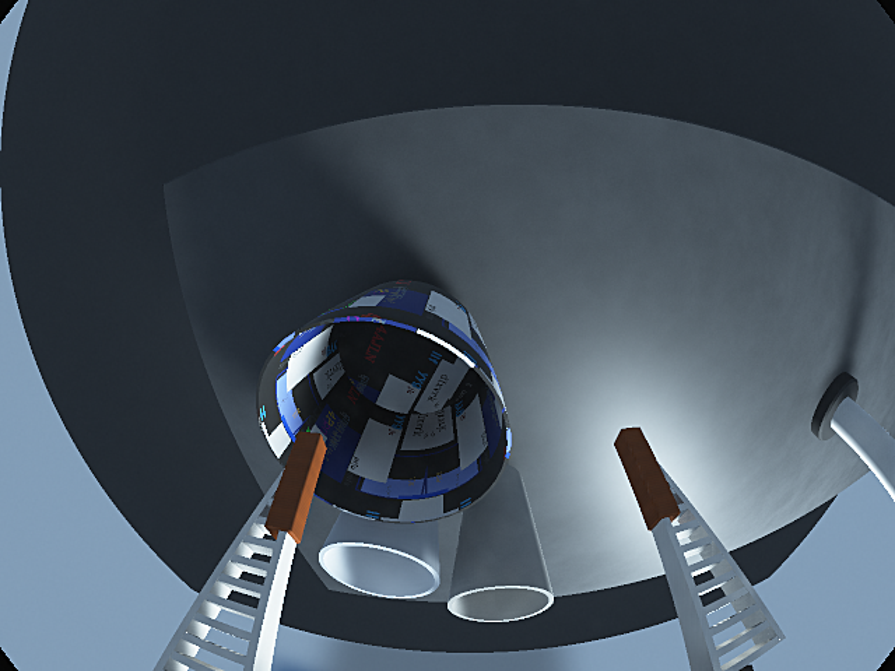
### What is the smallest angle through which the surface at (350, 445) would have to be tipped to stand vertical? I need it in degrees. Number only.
6

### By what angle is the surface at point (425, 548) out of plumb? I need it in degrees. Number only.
6

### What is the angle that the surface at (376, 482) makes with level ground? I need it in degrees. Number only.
85

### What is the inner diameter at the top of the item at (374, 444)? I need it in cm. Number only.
11.1

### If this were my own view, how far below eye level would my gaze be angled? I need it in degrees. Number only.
67

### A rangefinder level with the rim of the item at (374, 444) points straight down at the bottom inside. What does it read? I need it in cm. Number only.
8.7

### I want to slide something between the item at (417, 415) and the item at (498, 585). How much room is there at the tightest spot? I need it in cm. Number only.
4.8

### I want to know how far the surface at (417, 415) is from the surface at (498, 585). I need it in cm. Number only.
12.6

